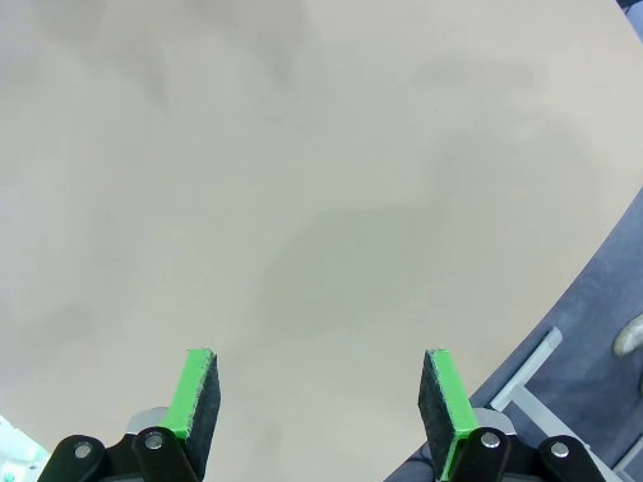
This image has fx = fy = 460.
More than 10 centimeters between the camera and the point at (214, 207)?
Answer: Yes.
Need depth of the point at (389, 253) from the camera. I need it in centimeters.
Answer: Depth: 31.3 centimeters.
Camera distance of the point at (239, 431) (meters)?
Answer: 0.321 meters.
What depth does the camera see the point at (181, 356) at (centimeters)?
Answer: About 30.2 centimeters.
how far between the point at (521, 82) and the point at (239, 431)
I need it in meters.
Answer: About 0.334 meters apart.
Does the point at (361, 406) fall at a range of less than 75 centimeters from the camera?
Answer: Yes.
